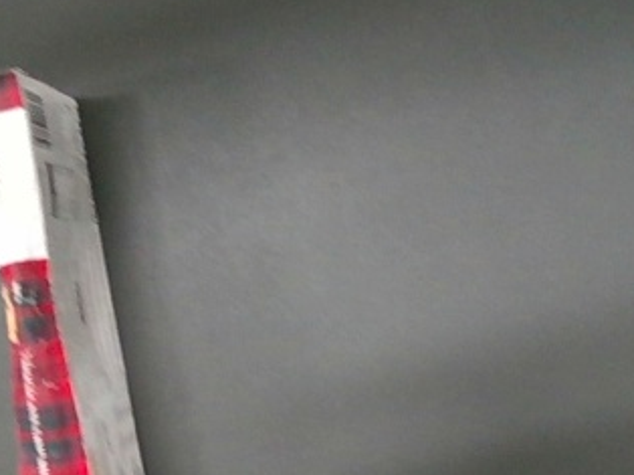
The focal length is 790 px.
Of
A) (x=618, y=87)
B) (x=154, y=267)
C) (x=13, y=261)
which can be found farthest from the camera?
(x=154, y=267)

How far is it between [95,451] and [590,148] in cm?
31.5

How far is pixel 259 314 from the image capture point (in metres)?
0.46

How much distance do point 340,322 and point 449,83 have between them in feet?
0.49

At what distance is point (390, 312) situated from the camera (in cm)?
45.2

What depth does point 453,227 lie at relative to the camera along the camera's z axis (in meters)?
0.45

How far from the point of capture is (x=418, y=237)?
45.0cm

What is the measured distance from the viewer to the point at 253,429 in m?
0.46

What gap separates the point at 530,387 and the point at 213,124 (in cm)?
23.8

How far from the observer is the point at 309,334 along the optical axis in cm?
45.7

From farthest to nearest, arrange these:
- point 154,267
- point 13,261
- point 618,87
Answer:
point 154,267, point 618,87, point 13,261

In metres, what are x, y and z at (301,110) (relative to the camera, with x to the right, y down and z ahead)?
(-0.008, -0.072, 0.460)

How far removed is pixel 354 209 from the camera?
455 mm

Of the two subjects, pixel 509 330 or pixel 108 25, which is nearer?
pixel 509 330

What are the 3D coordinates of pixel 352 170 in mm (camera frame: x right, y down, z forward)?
(21, -37, 456)

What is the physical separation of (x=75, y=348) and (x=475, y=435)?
22.8 centimetres

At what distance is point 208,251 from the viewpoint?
0.47 meters

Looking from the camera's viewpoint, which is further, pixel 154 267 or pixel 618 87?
pixel 154 267

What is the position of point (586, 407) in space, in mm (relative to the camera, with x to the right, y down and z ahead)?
(154, 97, 437)

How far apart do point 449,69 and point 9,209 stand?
9.69 inches

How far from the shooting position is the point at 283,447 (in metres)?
0.46

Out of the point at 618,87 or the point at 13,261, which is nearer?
the point at 13,261

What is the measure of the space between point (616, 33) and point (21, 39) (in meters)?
0.34
